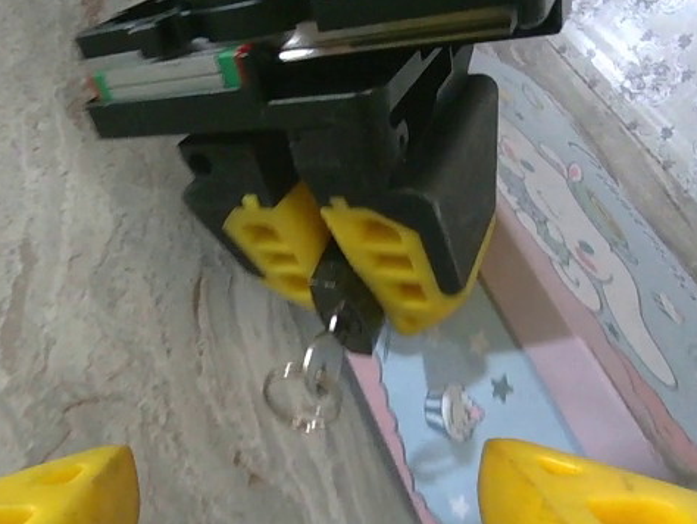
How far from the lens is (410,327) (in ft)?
0.52

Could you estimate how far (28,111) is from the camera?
0.671 ft

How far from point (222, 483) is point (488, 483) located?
0.10 metres

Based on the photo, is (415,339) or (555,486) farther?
(415,339)

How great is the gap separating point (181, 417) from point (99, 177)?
9.5cm

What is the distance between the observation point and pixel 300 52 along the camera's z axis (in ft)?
0.33

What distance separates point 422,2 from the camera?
83 millimetres

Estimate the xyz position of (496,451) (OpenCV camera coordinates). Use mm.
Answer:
(22, 29, 89)

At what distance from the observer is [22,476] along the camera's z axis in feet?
0.25

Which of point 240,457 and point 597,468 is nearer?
point 597,468

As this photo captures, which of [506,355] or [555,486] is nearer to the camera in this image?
[555,486]

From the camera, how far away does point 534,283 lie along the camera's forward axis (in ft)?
0.51

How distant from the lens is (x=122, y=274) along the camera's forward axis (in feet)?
0.61

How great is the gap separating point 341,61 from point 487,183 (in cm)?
5.6

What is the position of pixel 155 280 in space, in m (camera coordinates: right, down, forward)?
(-0.067, 0.006, 0.193)

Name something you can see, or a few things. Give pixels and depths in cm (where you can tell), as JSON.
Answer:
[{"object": "pale blue tin", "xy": [596, 327], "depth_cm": 16.1}, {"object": "small wire ring", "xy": [305, 393]}, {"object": "tiny dark padlock", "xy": [344, 309], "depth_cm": 14.4}]

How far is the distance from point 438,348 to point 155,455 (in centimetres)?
8.7

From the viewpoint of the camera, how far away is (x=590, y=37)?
0.63m
